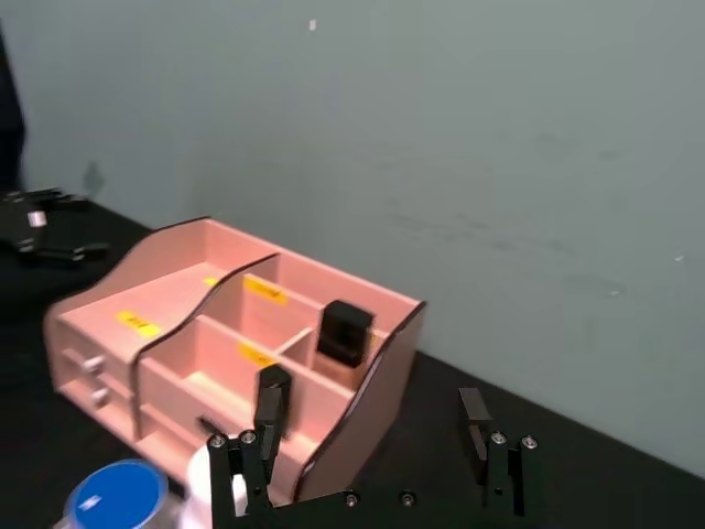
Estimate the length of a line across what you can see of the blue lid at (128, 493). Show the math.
Real size: about 5.7 cm
Opposite edges: (71, 493), (166, 493)
Size in pixels = 166 - 71 = 95 px
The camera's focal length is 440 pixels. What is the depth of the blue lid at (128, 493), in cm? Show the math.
Depth = focal length * real size / size in pixels = 440 * 5.7 / 95 = 26.4 cm
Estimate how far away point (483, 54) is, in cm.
44.2
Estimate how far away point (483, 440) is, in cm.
14.1
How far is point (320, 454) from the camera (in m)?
0.27
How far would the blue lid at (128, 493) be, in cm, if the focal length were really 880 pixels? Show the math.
Depth = focal length * real size / size in pixels = 880 * 5.7 / 95 = 52.8 cm
